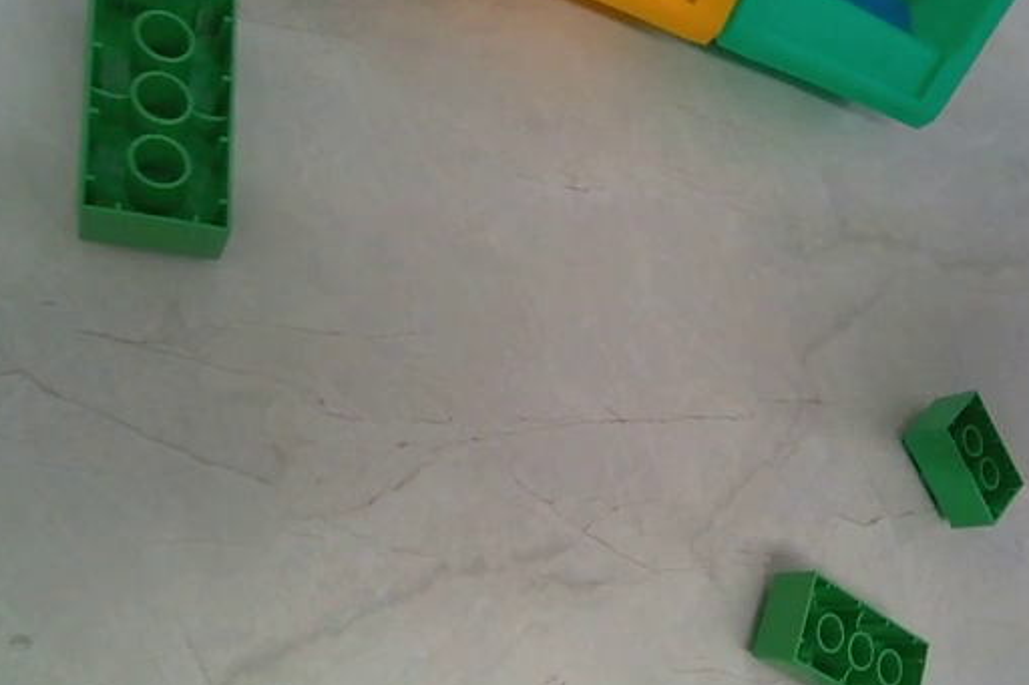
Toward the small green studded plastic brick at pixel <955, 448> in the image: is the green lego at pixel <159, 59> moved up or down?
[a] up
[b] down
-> b
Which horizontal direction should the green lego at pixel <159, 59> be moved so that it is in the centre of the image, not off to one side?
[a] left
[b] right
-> b
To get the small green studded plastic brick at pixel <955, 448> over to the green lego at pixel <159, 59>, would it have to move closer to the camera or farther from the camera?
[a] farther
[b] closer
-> b
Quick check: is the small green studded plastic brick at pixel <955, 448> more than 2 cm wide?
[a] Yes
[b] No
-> a
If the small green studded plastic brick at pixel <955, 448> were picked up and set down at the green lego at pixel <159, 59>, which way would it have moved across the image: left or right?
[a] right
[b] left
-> b
